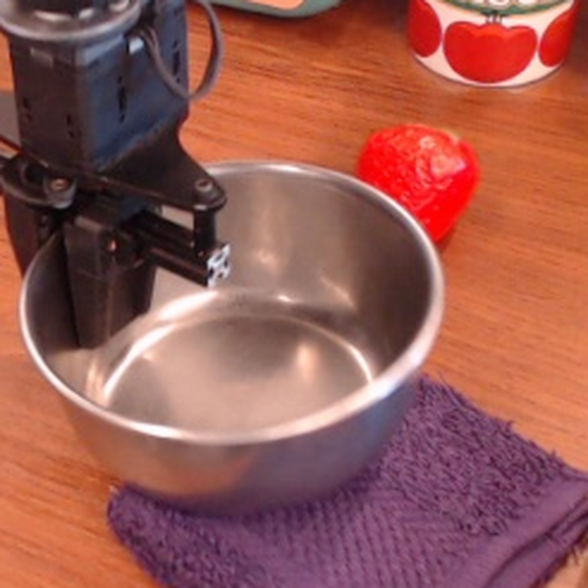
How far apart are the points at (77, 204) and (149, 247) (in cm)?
2.8
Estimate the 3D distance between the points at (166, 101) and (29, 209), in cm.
5.1
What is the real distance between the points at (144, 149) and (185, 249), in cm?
3.3
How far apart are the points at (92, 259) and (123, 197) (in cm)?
2.0
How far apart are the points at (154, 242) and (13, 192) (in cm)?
4.8
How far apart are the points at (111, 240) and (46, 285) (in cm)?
4.1
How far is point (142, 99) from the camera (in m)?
0.413
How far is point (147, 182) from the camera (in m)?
0.400
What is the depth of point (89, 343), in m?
0.442
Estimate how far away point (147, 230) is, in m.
0.413
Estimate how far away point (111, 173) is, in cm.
40.4
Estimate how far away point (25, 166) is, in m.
0.433
